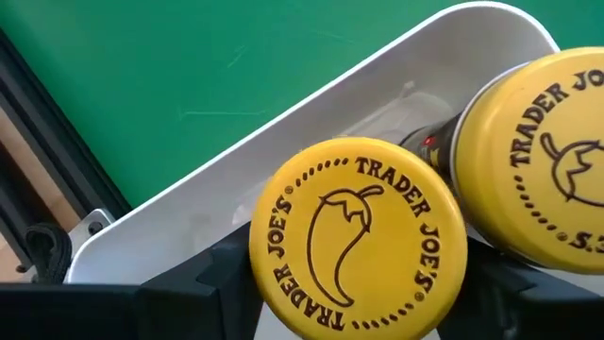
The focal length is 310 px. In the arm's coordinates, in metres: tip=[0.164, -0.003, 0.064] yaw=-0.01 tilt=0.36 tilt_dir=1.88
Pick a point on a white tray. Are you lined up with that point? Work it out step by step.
White tray: at (284, 142)
Spot straight below the gripper: (332, 226)
Gap right in the image ≈ -0.022 m
Gap up in the image ≈ 0.033 m
Image right, in the arm's axes = (cos(yaw), sin(yaw)) = (cos(-0.01), sin(-0.01)) = (1.000, -0.010)
Image up, in the arm's axes = (-sin(yaw), cos(yaw)) = (0.010, 1.000)
Move = gap right · image right + gap up · image up = -0.022 · (1.000, -0.010) + 0.033 · (0.010, 1.000) = (-0.022, 0.033) m
Target = tip + move = (0.164, -0.003) + (-0.022, 0.033) = (0.142, 0.030) m
Length of the move = √((-0.022)² + 0.033²) = 0.040 m
Lined up (within 0.02 m)? 0.040 ≥ 0.02, so no
